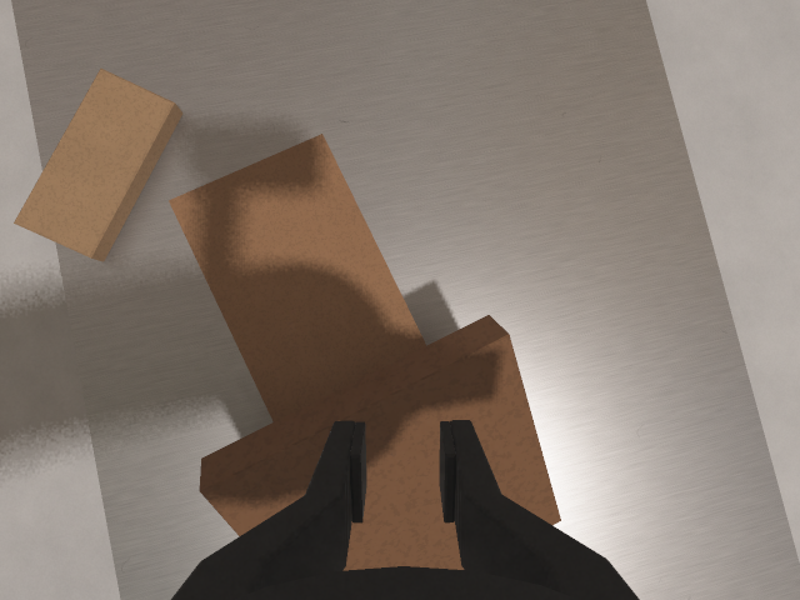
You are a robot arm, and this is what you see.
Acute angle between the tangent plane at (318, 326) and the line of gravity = 90 degrees
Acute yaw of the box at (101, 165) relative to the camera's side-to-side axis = 66 degrees
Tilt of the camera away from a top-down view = 7 degrees
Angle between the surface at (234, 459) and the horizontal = 57 degrees
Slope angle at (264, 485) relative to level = 33 degrees
